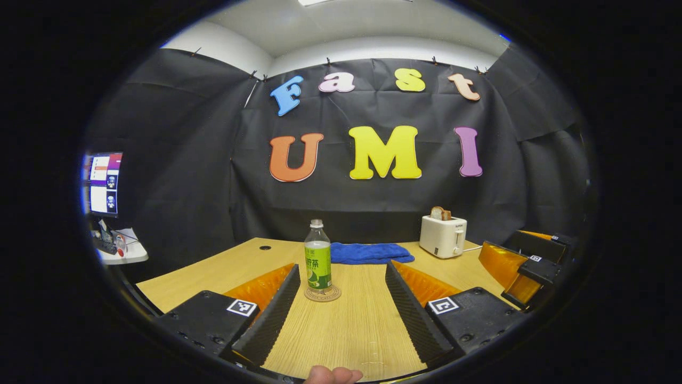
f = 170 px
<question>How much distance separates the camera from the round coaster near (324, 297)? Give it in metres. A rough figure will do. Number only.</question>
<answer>0.31</answer>
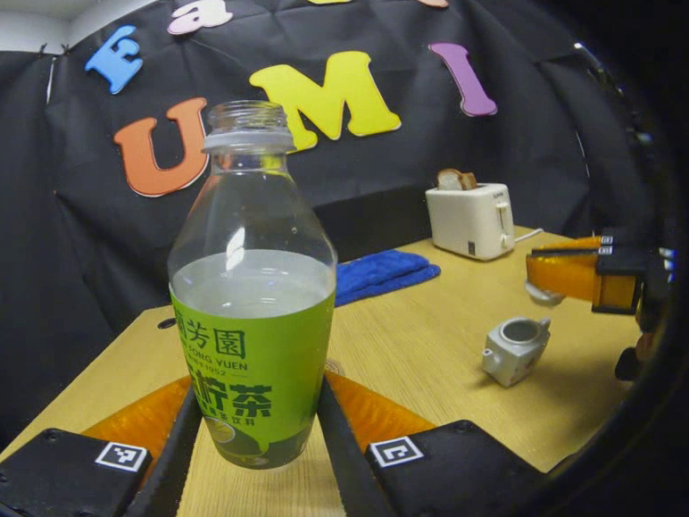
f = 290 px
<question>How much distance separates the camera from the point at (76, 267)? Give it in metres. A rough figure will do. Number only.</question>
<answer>0.54</answer>
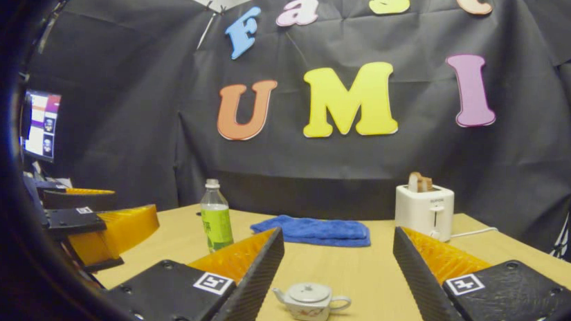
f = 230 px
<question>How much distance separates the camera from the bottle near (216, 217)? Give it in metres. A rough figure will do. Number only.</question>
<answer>0.44</answer>
